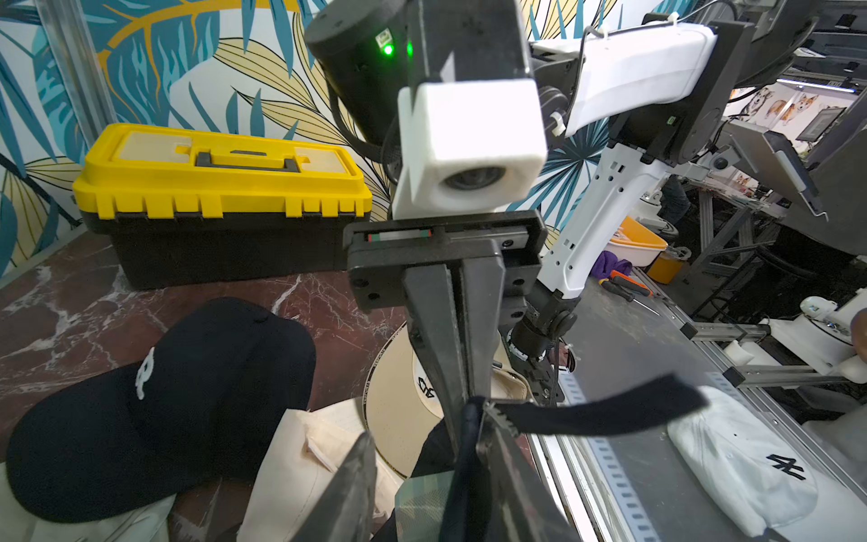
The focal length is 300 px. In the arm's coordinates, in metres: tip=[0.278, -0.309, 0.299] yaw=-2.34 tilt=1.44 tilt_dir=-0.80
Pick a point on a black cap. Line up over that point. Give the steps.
Black cap: at (154, 399)
Going straight down, the gripper lands at: (402, 513)
Offset right in the image: about -0.215 m
Offset up in the image: about 0.115 m
Image right, in the arm's axes = (cos(yaw), sin(yaw)) = (cos(-2.34), sin(-2.34)) = (-0.696, -0.718)
Image up, in the arm's axes = (-sin(yaw), cos(yaw)) = (0.718, -0.696)
Move = offset right * image right + offset up * image up = -0.215 * (-0.696, -0.718) + 0.115 * (0.718, -0.696) = (0.232, 0.074) m
New position = tip + move = (0.278, -0.309) + (0.232, 0.074) = (0.510, -0.235) m
Distance to move = sqrt(0.232^2 + 0.074^2) = 0.244 m
Already lined up (within 0.02 m)? 0.244 >= 0.02, so no
